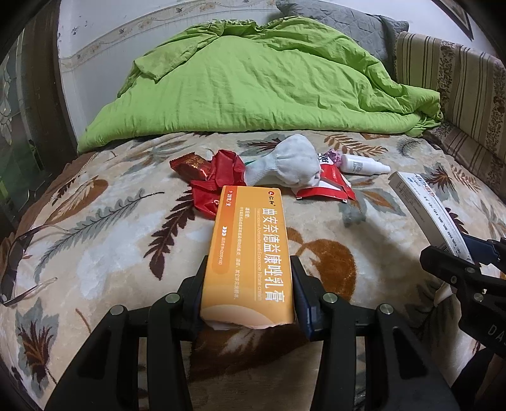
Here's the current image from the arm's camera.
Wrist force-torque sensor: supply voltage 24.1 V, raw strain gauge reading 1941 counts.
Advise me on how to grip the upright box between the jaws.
Gently, by its sides, without crushing it.
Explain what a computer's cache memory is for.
It keeps frequently used data close to the processor so that it can be fetched faster.
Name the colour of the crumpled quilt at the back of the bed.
Bright green.
How wide is the orange cream box at (248, 253) from the gripper's point of view?
44 mm.
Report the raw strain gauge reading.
The raw strain gauge reading is 1941 counts.
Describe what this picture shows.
Black gripper jaws reach towards an orange box with Chinese writing on a leaf-patterned bed cover, with small packets, a white tube and another box nearby, and a green quilt and cushions behind.
